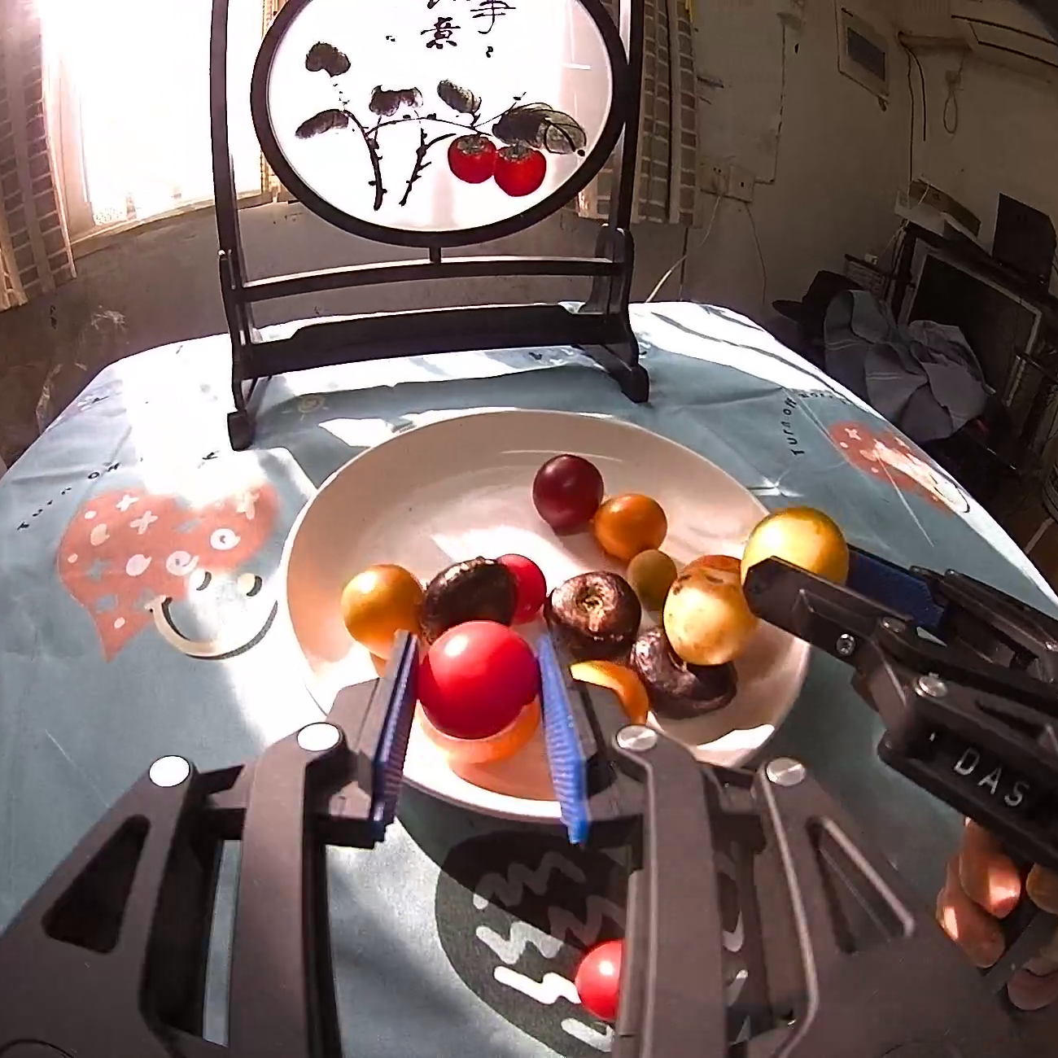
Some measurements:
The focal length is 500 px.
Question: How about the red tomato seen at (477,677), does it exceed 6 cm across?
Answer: no

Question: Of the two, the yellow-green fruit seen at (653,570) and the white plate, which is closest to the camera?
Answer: the yellow-green fruit

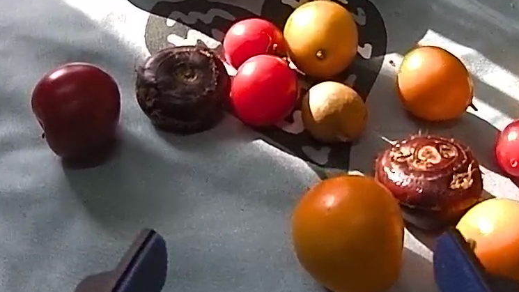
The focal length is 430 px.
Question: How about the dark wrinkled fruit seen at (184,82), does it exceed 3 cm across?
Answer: yes

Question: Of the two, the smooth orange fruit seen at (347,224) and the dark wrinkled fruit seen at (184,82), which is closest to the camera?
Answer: the smooth orange fruit

